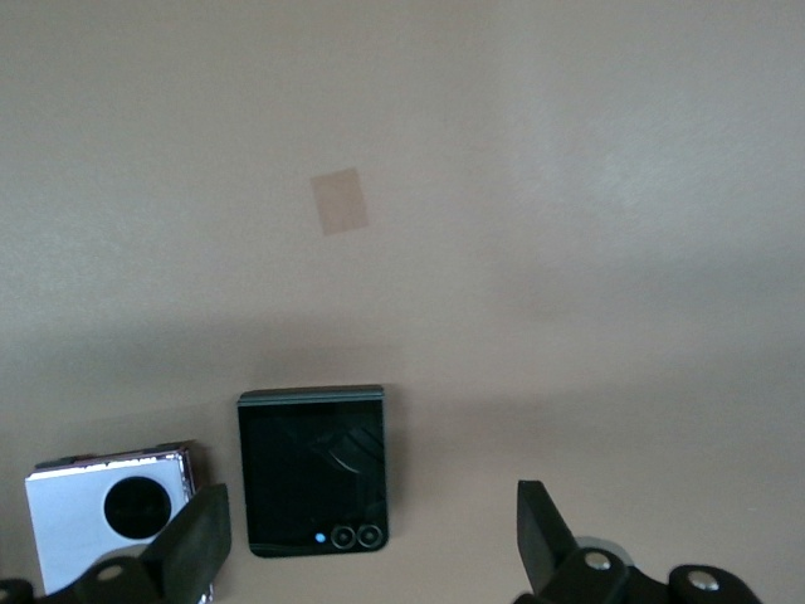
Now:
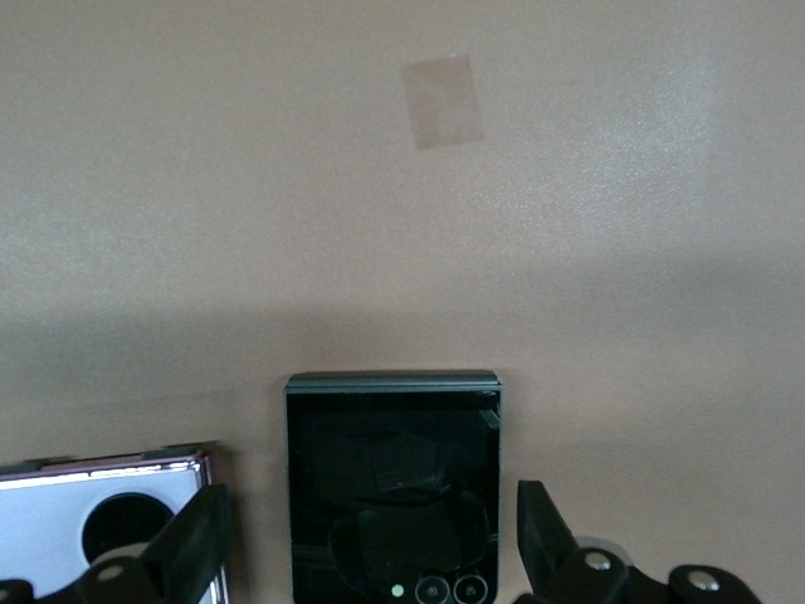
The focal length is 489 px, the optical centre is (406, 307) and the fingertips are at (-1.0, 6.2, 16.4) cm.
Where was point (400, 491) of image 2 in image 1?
[318, 469]
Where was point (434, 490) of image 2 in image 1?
[342, 467]
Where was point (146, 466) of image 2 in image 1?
[145, 458]
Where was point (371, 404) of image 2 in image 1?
[296, 411]
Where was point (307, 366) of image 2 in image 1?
[253, 384]
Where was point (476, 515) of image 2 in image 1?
[370, 483]
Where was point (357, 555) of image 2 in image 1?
[291, 514]
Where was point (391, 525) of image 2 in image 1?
[314, 492]
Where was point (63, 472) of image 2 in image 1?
[89, 464]
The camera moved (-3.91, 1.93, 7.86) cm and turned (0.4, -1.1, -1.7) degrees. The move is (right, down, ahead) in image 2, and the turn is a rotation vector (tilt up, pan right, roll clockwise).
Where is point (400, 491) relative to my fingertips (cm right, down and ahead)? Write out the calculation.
Match in image 1: (318, 469)
Lens distortion: small
Corrected for the turn = (318, 469) rotated by (-0.4, 1.1, 1.7) degrees = (323, 470)
Disparity in x = 323 - 400 = -77 px
Pixels from centre = 323 - 406 = -83 px
Depth = (focal length * move right - pixels from centre * move ahead) / disparity = (489 * (-3.91) - (-83) * 7.86) / (-77) = (-1911.99 - (-652.38)) / (-77) = -1259.61 / (-77) = 16.4 cm
Right of the camera = (x - centre x) * depth / focal length = (400 - 406) * 16.4 / 489 = -0.2 cm
Down from the camera = (y - centre y) * depth / focal length = (491 - 307) * 16.4 / 489 = 6.2 cm
From the fingertips = (right, down, depth) - fingertips = (-0.2, 6.2, 16.4) - (-1.0, 6.2, 16.4) = (0.8, 0.0, 0.0) cm
Would the fingertips close on that exact spot? yes
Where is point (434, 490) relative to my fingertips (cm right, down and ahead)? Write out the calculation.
Match in image 1: (342, 467)
Lens distortion: small
Corrected for the turn = (342, 467) rotated by (-0.4, 1.1, 1.7) degrees = (347, 469)
Disparity in x = 347 - 434 = -87 px
Pixels from centre = 347 - 406 = -59 px
Depth = (focal length * move right - pixels from centre * move ahead) / disparity = (489 * (-3.91) - (-59) * 7.86) / (-87) = (-1911.99 - (-463.74)) / (-87) = -1448.25 / (-87) = 16.6 cm
Right of the camera = (x - centre x) * depth / focal length = (434 - 406) * 16.6 / 489 = 1.0 cm
Down from the camera = (y - centre y) * depth / focal length = (490 - 307) * 16.6 / 489 = 6.2 cm
From the fingertips = (right, down, depth) - fingertips = (1.0, 6.2, 16.6) - (-1.0, 6.2, 16.4) = (2.0, 0.0, 0.2) cm
Would the fingertips close on that exact spot? yes
